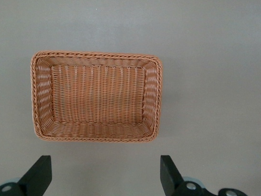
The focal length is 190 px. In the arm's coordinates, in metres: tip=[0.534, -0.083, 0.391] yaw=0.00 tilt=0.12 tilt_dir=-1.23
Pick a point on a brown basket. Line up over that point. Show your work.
Brown basket: at (95, 54)
Spot straight below the gripper: (109, 85)
Offset right in the picture ≈ -0.033 m
Offset up in the picture ≈ 0.089 m
Picture right, in the arm's axes = (cos(yaw), sin(yaw)) = (cos(0.00), sin(0.00)) = (1.000, 0.000)
Picture up, in the arm's axes = (-sin(yaw), cos(yaw)) = (0.000, 1.000)
Move = offset right * picture right + offset up * picture up = -0.033 * (1.000, 0.000) + 0.089 * (0.000, 1.000) = (-0.033, 0.089) m
New position = tip + move = (0.534, -0.083) + (-0.033, 0.089) = (0.501, 0.006) m
Distance to move = sqrt((-0.033)^2 + 0.089^2) = 0.095 m
Lined up before the move (within 0.02 m)? 0.095 >= 0.02, so no
